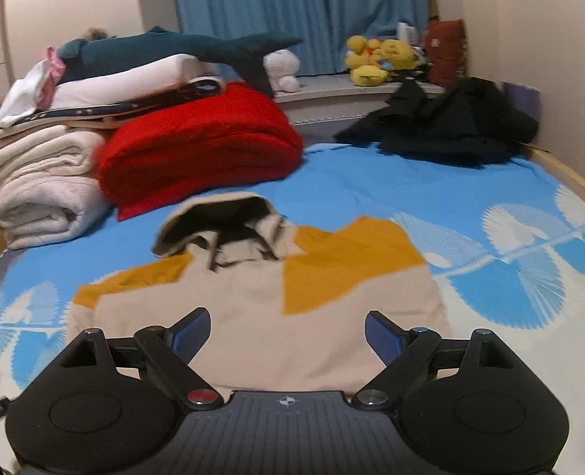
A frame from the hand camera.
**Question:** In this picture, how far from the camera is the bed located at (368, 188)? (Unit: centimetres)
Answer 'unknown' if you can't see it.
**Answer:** approx. 69.4 centimetres

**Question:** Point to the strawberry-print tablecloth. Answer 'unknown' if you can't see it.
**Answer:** unknown

